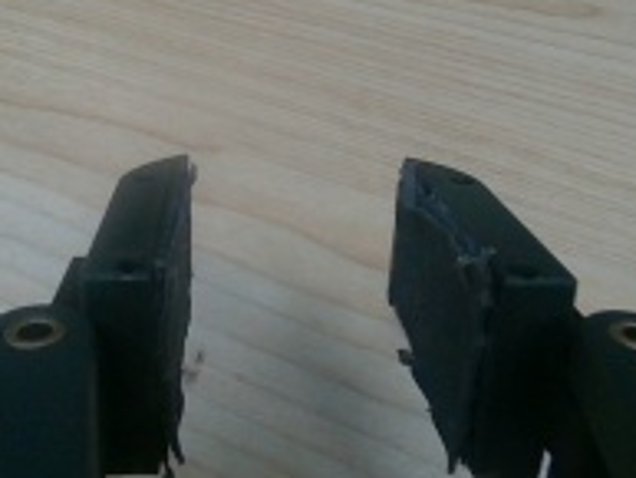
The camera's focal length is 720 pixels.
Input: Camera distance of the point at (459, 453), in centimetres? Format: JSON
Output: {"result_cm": 8}
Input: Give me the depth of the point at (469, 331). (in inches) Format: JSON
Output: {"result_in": 3}
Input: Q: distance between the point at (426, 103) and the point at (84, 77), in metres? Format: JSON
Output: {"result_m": 0.09}
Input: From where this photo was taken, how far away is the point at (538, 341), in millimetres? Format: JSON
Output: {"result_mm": 78}
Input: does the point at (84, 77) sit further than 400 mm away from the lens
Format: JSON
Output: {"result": false}
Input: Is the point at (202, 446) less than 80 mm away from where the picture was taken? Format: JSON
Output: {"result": false}
